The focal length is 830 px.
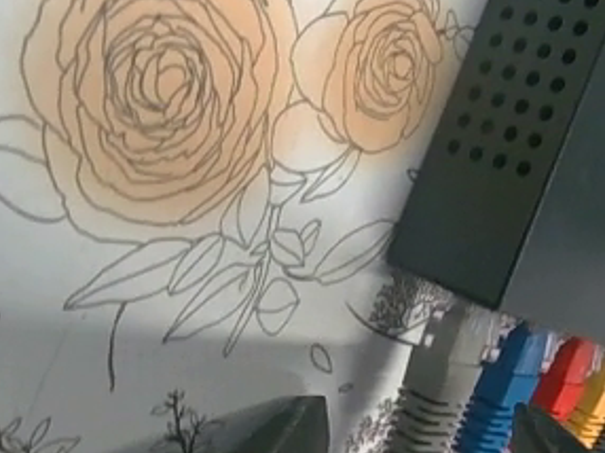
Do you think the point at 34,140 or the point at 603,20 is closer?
the point at 34,140

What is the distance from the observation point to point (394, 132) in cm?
14.4

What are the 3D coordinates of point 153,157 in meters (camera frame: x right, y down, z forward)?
(-0.019, -0.009, 0.112)

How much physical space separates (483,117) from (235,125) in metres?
0.046

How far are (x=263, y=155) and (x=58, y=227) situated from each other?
32mm

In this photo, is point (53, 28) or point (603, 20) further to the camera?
point (603, 20)

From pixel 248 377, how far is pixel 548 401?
0.287 ft

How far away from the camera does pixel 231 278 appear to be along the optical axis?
12.7cm

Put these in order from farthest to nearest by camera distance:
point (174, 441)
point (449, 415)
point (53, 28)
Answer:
point (449, 415) → point (174, 441) → point (53, 28)

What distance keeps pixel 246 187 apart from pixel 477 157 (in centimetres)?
4.3

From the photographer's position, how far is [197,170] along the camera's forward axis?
0.385 ft

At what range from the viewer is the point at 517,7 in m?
0.143

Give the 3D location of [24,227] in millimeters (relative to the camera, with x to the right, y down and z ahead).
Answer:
(-32, 0, 102)

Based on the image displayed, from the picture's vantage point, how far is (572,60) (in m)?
0.137

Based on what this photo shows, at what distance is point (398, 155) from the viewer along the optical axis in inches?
5.76

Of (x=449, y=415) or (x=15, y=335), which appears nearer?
(x=15, y=335)

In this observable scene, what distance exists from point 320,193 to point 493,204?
3.0 centimetres

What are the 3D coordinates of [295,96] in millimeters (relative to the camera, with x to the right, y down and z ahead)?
(-1, -19, 126)

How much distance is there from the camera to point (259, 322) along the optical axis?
0.441 ft

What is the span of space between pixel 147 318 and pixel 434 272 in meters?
0.051

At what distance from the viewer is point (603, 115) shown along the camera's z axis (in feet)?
0.467

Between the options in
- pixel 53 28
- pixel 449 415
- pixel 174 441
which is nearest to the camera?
pixel 53 28

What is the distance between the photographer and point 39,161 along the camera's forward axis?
0.332ft
